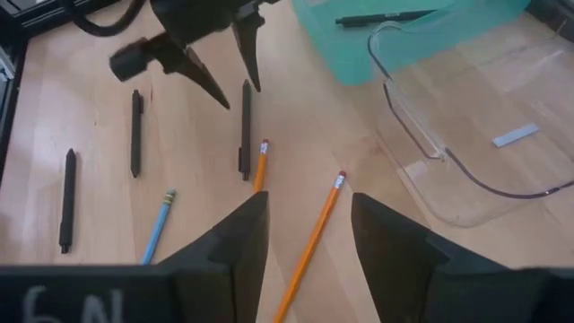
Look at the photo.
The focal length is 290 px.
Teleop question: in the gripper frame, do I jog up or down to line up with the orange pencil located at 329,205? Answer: Down.
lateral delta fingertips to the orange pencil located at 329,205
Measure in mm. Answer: Right 32 millimeters.
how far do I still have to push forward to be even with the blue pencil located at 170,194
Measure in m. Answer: 0.194 meters.
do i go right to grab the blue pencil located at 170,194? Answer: No.
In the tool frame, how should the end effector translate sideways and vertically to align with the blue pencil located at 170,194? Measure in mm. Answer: Left 139 millimeters; down 92 millimeters.
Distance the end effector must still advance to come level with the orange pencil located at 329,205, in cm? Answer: 15.4 centimeters.
